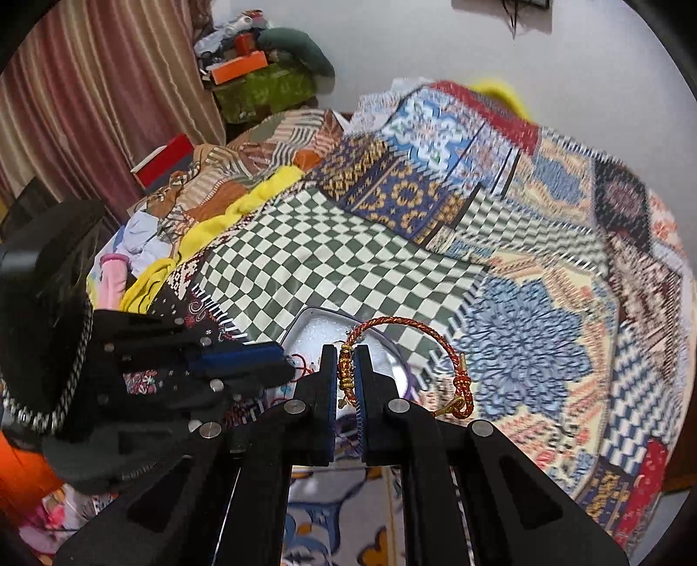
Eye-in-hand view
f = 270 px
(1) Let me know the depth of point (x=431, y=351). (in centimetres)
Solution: 19.4 centimetres
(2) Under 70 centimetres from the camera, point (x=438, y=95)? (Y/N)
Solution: Y
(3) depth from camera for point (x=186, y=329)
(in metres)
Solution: 0.151 metres
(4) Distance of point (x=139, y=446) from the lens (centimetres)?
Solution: 7.2 centimetres
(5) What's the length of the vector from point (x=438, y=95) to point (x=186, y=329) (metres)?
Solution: 0.514 metres
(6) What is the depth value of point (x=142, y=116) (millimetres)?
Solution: 1005 millimetres
